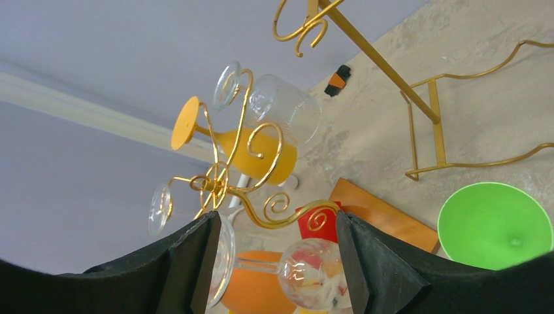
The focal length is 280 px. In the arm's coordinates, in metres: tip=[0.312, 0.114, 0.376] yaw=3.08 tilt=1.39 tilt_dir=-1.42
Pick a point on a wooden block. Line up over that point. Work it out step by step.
Wooden block: pixel (360, 203)
Spot straight below the gripper: (490, 266)
Gap right in the image ~ -0.163 m
Gap up in the image ~ 0.121 m
Image right, in the arm's axes = (cos(yaw), sin(yaw)) = (cos(3.08), sin(3.08)) = (-0.998, 0.062)
Image up, in the arm's axes = (-sin(yaw), cos(yaw)) = (-0.062, -0.998)
Move = gap right * image right + gap up * image up = -0.163 * (-0.998, 0.062) + 0.121 * (-0.062, -0.998) = (0.155, -0.131) m
New position = tip + move = (0.312, 0.114) + (0.155, -0.131) = (0.467, -0.017) m
Distance to move = sqrt(0.155**2 + (-0.131)**2) = 0.203 m
Lined up already (within 0.02 m)? 0.203 >= 0.02, so no
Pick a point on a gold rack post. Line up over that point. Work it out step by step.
Gold rack post: pixel (314, 21)
Spot straight below the gripper: (490, 266)
Gap right in the image ~ 0.012 m, after correcting for the viewing angle (in raw pixels, the point is left of the landing spot)
Gap up in the image ~ 0.162 m
Image right, in the arm's axes = (cos(yaw), sin(yaw)) = (cos(3.08), sin(3.08)) = (-0.998, 0.062)
Image up, in the arm's axes = (-sin(yaw), cos(yaw)) = (-0.062, -0.998)
Move = gap right * image right + gap up * image up = 0.012 * (-0.998, 0.062) + 0.162 * (-0.062, -0.998) = (-0.022, -0.161) m
New position = tip + move = (0.312, 0.114) + (-0.022, -0.161) = (0.290, -0.047) m
Distance to move = sqrt((-0.022)**2 + (-0.161)**2) = 0.162 m
Lined up already (within 0.02 m)? 0.162 >= 0.02, so no
